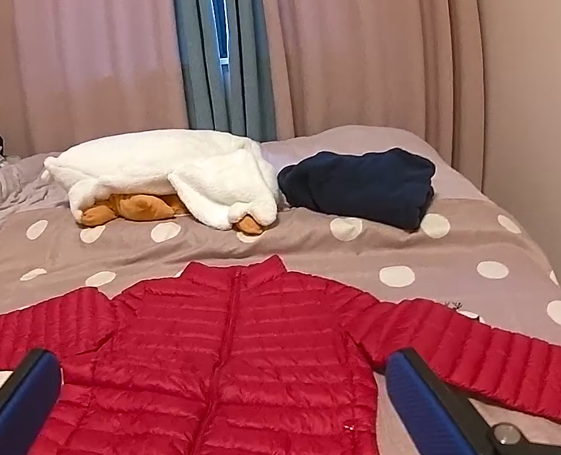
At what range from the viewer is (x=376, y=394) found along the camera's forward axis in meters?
0.43

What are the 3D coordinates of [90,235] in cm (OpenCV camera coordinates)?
(-45.6, 1.8, 85.6)

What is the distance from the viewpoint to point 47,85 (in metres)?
1.45

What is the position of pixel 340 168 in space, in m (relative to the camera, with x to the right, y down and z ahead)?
(0.134, -0.129, 0.843)

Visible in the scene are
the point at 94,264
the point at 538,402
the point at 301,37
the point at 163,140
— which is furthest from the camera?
the point at 301,37

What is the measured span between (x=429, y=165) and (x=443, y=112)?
0.81 m

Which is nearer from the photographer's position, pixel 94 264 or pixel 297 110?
pixel 94 264

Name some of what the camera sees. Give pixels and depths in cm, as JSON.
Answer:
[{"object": "red quilted puffer jacket", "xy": [226, 395], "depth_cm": 42.0}]

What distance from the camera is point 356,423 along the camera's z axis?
0.38 m

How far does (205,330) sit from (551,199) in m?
1.21

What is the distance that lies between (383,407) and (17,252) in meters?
0.92

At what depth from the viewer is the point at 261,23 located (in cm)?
135.5

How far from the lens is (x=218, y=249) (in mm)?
790

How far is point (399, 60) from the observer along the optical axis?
55.29 inches

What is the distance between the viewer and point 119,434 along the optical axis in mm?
368

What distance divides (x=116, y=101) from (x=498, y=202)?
1691 mm

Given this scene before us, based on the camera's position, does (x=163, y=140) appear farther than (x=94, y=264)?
Yes

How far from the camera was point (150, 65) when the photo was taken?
1.45 metres
